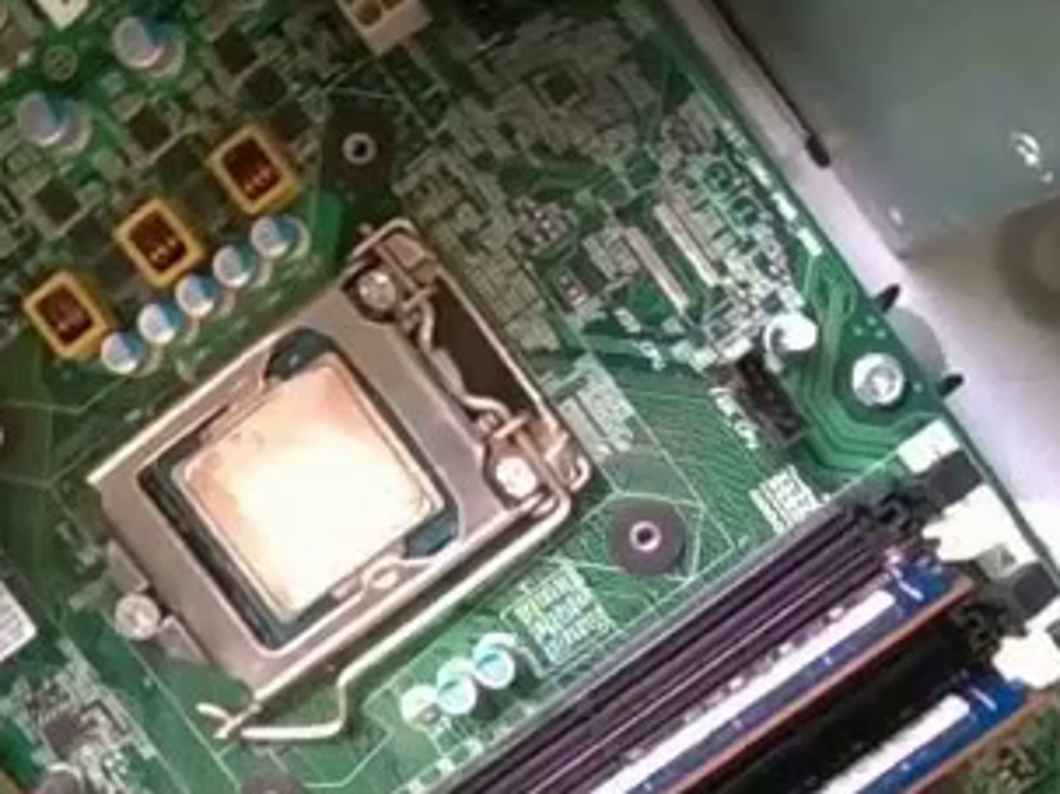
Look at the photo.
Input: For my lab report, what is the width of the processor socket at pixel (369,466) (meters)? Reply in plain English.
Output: The processor socket at pixel (369,466) is roughly 0.069 m across.
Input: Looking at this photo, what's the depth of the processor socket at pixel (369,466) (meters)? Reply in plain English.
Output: The distance between the lens and the processor socket at pixel (369,466) is 0.214 m.
